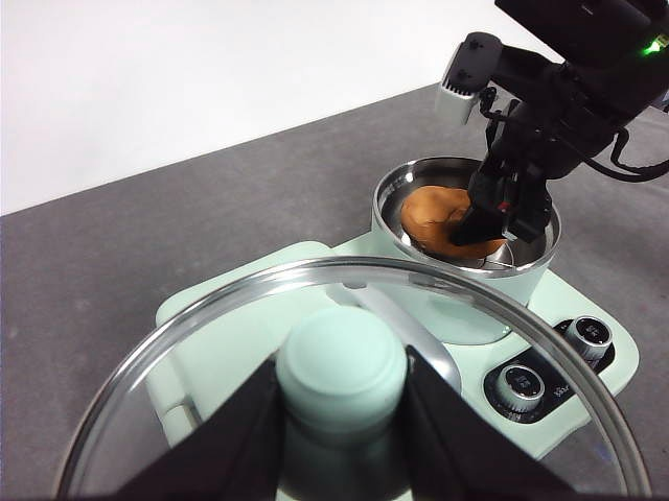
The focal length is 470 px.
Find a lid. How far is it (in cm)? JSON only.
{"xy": [191, 371], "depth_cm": 34.6}
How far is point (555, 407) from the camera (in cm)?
36.3
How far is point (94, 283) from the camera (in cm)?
51.5
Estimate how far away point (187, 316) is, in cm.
17.2
